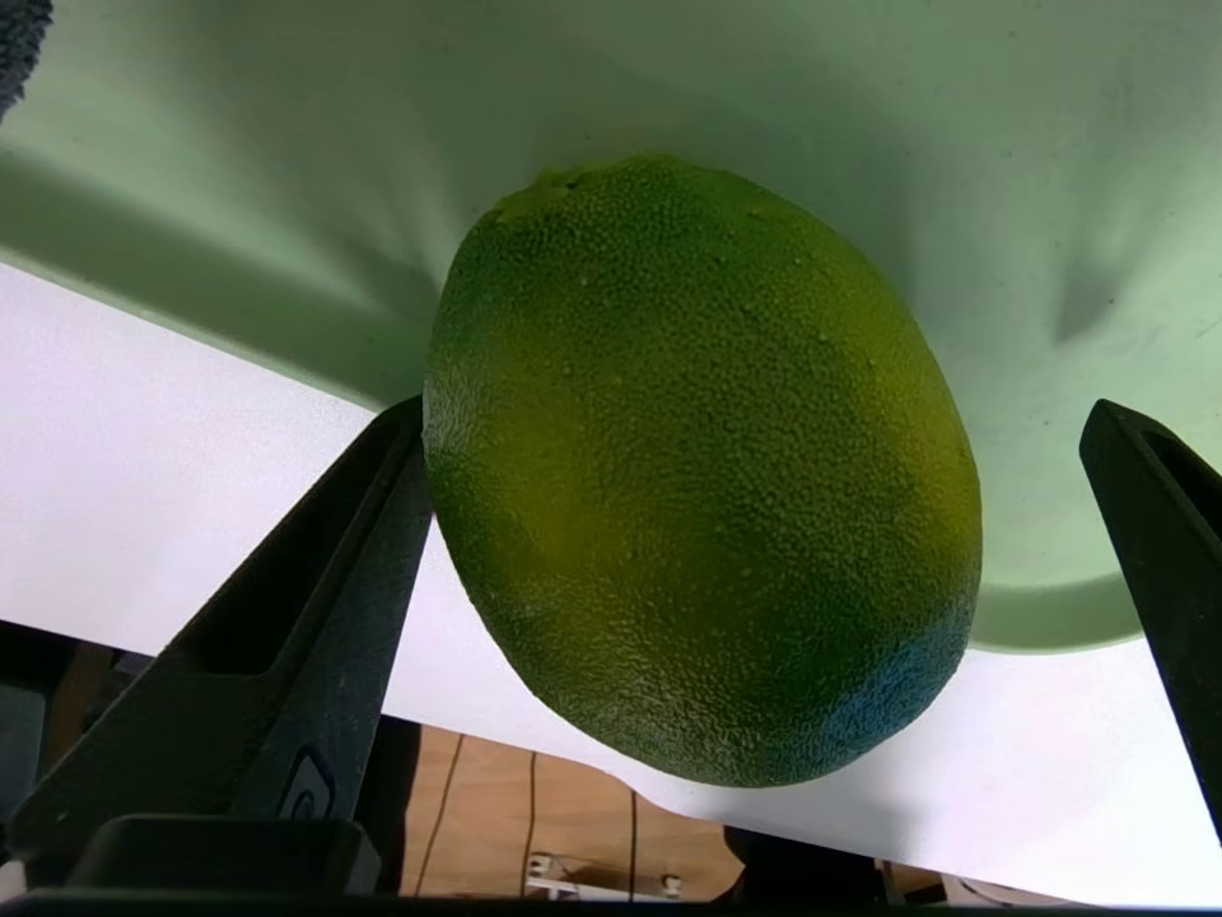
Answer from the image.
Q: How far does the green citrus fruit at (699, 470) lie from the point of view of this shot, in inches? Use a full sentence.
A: In this image, the depth of the green citrus fruit at (699, 470) is roughly 3.0 in.
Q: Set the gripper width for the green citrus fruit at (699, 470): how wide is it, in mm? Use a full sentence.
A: The span of the green citrus fruit at (699, 470) from edge to edge is 54 mm.
